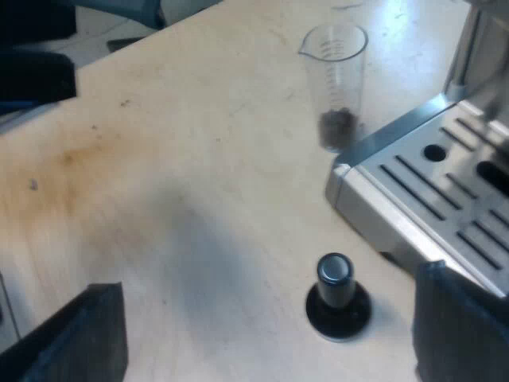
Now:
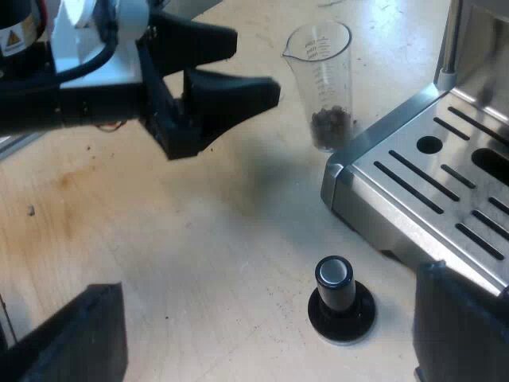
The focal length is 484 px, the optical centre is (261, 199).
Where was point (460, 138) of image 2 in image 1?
[466, 148]
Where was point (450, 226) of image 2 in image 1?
[451, 233]
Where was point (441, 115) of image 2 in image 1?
[448, 126]
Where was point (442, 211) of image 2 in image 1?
[444, 218]
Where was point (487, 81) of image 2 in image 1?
[494, 97]
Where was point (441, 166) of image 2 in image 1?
[446, 175]
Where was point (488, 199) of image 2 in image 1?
[490, 210]
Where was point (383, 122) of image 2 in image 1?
[392, 128]
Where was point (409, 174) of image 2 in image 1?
[414, 180]
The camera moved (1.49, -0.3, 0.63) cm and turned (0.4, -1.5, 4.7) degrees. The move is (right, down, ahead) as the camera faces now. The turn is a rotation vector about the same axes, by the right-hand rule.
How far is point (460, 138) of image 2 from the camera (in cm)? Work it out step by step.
Same point in image 1: (466, 148)
Lens distortion: small
Corrected for the turn = (466, 148) rotated by (-0.4, 1.5, -4.7) degrees = (476, 134)
Shift in x = 476 - 460 = 16 px
Pixels from centre = 476 - 261 = 215 px
Depth = (focal length · move right - pixels from centre · move ahead) / shift = (484 · 1.49 - 215 · 0.63) / 16 = (721.16 - 135.45) / 16 = 585.71 / 16 = 36.6 cm
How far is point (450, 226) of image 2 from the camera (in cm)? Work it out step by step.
Same point in image 1: (451, 233)
Lens distortion: small
Corrected for the turn = (451, 233) rotated by (-0.4, 1.5, -4.7) degrees = (468, 220)
Shift in x = 468 - 450 = 18 px
Pixels from centre = 468 - 261 = 207 px
Depth = (focal length · move right - pixels from centre · move ahead) / shift = (484 · 1.49 - 207 · 0.63) / 18 = (721.16 - 130.41) / 18 = 590.75 / 18 = 32.8 cm
